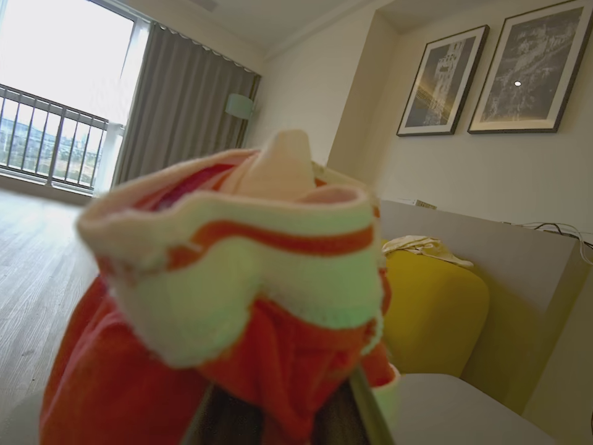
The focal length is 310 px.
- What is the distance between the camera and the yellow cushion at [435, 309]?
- 93.8 cm
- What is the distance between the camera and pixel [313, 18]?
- 259.6 cm
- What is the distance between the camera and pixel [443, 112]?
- 173.0 cm
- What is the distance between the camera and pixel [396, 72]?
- 209.4 cm
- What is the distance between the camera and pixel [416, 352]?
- 93.0 cm
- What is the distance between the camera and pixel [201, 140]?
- 335.6 cm
